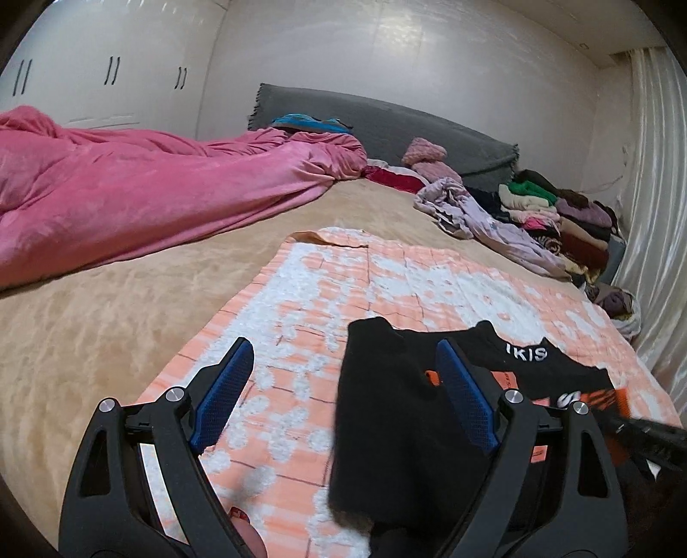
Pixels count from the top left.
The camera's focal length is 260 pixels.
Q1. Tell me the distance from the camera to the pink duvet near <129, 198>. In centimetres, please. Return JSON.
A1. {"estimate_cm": 31.0}

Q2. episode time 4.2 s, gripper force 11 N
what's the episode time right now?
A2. 4.2 s

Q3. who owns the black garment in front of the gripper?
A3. Can't tell from the photo.

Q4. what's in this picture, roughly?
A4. A gripper is over a bed where a black garment lies on an orange-and-white patterned cloth, with a pink cover to the left and piled clothes at the back right.

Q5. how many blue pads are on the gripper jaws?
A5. There are two blue pads, one on each jaw.

